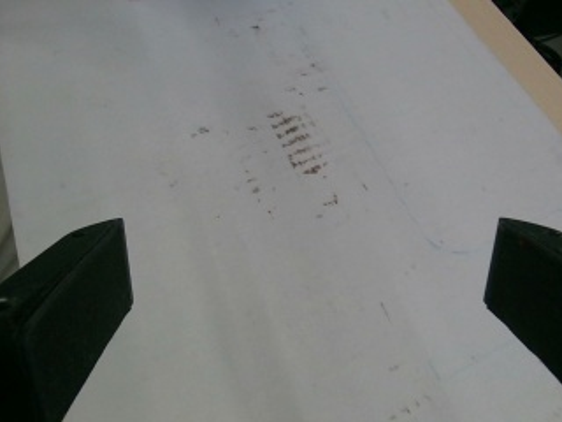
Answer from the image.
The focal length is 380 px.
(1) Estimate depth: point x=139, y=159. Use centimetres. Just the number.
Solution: 31.9
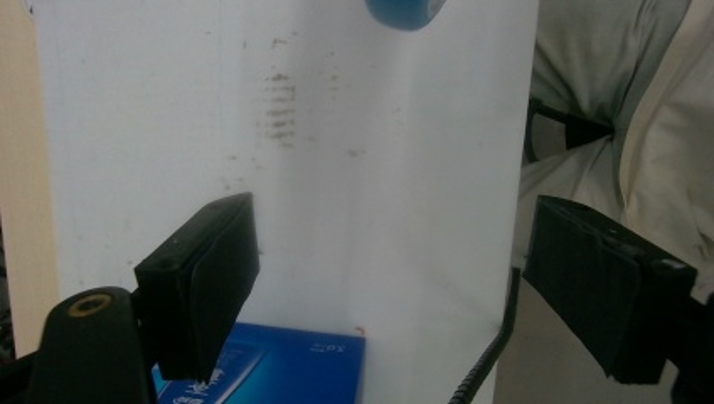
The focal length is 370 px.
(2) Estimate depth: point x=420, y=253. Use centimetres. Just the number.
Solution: 37.2
